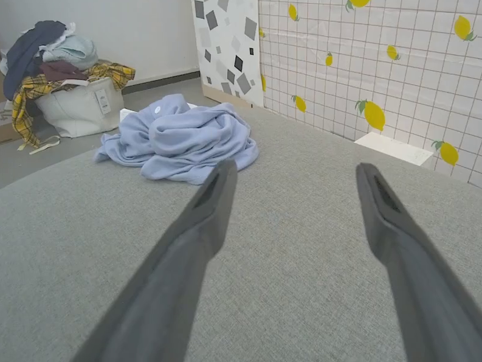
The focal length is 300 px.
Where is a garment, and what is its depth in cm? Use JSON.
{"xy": [175, 138], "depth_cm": 38.2}
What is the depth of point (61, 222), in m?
0.351
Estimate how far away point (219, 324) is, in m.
0.235
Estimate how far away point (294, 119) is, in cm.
130.2
